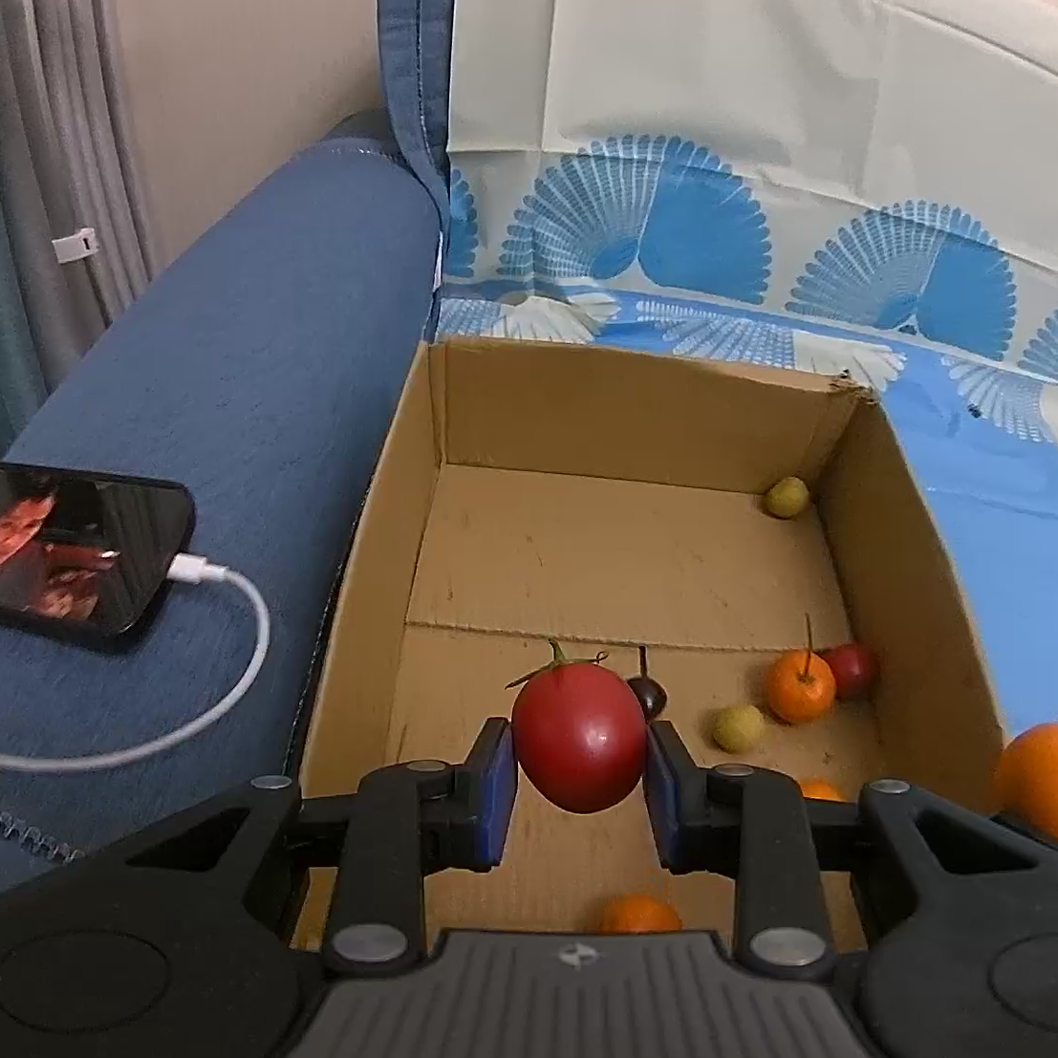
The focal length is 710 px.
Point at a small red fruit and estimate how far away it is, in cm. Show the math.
Position in the image: (578, 725)
Edge pixels: (520, 680), (635, 785)
Apparent size = √((635 − 520)² + (785 − 680)²) = 156 px
Physical size ≈ 3.3 cm
Distance = focal length × physical size / apparent size = 710 × 3.3 / 156 = 15.0 cm
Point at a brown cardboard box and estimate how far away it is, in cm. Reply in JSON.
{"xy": [562, 492], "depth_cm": 46.5}
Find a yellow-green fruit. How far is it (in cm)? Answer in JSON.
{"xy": [785, 501], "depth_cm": 46.0}
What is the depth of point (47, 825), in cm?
17.5
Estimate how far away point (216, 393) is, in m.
0.320
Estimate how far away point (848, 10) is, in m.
0.471
